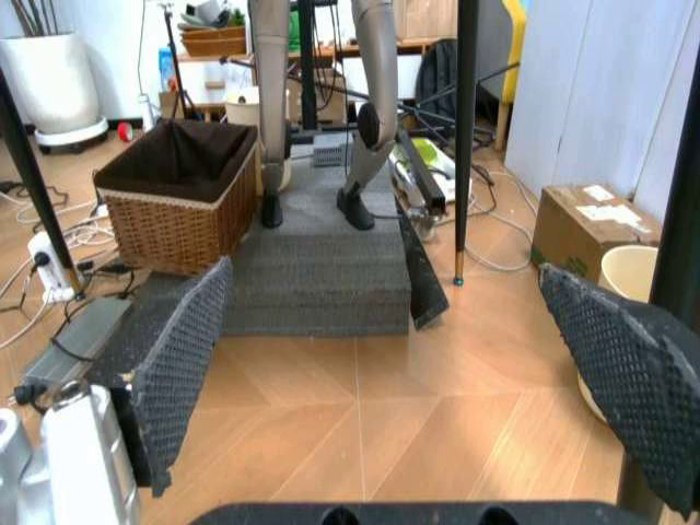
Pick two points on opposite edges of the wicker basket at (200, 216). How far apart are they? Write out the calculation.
True span ≈ 45.4 cm
Opposite edges: (117, 239), (255, 202)
Apparent span = √((255 - 117)² + (239 - 202)²) = 143 px
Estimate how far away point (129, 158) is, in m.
1.057
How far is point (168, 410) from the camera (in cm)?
8.5
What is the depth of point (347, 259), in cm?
111.9
